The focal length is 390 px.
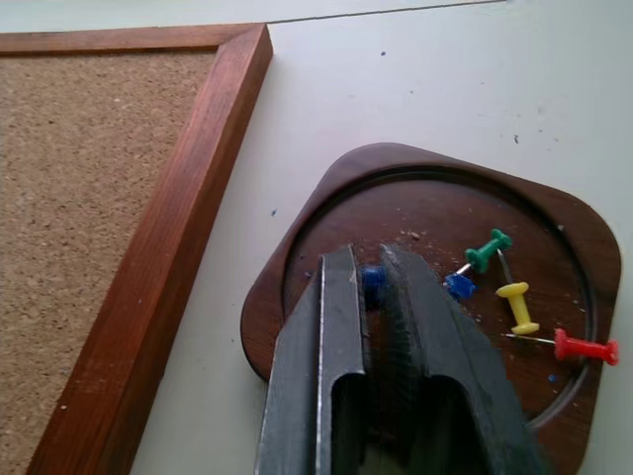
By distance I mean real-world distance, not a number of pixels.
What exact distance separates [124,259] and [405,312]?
9.1 cm

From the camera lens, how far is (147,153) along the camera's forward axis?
0.485 feet

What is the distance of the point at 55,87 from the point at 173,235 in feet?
0.393

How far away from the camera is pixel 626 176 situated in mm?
127

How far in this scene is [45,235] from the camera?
132mm

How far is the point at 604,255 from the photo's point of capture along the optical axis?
0.352 feet

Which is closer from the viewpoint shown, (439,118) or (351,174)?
(351,174)

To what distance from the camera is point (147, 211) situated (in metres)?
0.130

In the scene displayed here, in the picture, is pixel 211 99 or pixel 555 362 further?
pixel 211 99

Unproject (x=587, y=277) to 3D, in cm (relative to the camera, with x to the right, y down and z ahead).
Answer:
(7.6, 1.1, 10.6)

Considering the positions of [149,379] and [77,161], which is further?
[77,161]

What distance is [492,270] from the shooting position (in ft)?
0.368

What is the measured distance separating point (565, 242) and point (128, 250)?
5.22 inches

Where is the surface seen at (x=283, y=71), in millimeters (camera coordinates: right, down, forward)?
(-13, -75, 175)

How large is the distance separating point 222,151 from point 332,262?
0.266 feet

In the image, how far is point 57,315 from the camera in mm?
118

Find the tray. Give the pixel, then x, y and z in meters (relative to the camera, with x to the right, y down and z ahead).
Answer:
(298,268), at (-0.004, 0.010, 0.116)

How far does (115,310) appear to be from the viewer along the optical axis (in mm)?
113
